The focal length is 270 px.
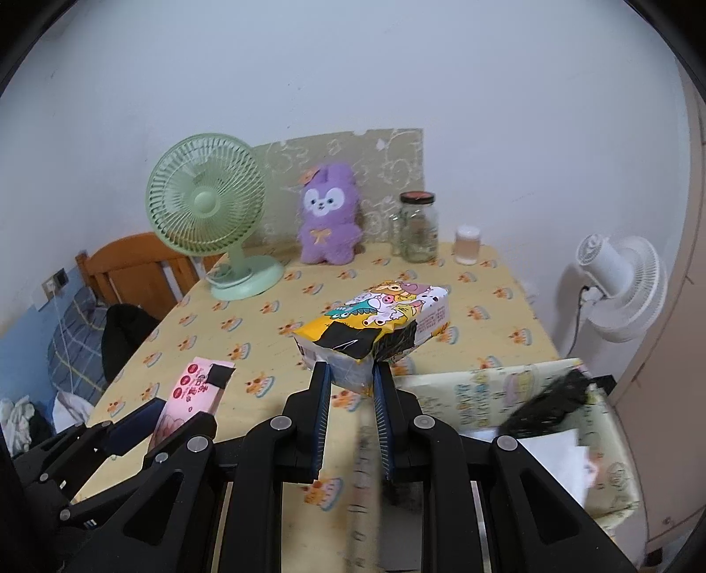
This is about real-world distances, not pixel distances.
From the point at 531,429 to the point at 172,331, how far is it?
1.851 ft

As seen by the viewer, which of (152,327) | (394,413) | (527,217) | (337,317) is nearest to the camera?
(394,413)

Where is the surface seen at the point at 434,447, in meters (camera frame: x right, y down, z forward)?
(0.023, 0.041, 0.066)

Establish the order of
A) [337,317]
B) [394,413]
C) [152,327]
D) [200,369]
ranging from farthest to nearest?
1. [152,327]
2. [200,369]
3. [337,317]
4. [394,413]

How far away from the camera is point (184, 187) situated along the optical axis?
1.126 feet

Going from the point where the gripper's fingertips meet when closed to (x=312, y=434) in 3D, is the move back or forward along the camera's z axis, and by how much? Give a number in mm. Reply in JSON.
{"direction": "back", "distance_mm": 54}

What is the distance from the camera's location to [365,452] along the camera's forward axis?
0.15 m

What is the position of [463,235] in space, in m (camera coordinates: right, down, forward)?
(0.228, -0.136, 0.505)

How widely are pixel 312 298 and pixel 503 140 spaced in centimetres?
55.5

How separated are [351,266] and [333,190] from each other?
168 millimetres

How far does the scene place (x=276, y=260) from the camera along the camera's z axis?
60.2cm

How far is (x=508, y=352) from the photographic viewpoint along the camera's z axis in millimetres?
321

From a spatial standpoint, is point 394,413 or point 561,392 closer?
point 394,413

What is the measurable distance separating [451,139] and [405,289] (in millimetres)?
537

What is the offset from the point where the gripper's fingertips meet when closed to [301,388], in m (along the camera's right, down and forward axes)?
(-0.062, 0.069, 0.188)

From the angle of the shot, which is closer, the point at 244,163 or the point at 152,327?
the point at 244,163

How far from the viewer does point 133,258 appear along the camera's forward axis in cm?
76.1

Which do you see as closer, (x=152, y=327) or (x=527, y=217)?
(x=527, y=217)

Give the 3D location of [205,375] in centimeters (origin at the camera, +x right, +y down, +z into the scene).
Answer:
(-9.4, 4.7, 15.4)

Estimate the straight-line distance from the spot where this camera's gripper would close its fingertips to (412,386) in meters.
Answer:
0.08

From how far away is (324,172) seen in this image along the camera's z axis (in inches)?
21.91

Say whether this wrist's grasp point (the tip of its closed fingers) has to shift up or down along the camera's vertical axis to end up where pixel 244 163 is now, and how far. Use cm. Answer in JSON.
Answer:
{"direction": "up", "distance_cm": 25.9}

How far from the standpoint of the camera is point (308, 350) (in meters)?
0.13

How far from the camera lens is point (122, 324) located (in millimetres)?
666

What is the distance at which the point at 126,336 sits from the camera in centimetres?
66.0

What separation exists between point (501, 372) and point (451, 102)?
1.860 ft

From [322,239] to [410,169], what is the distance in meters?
0.26
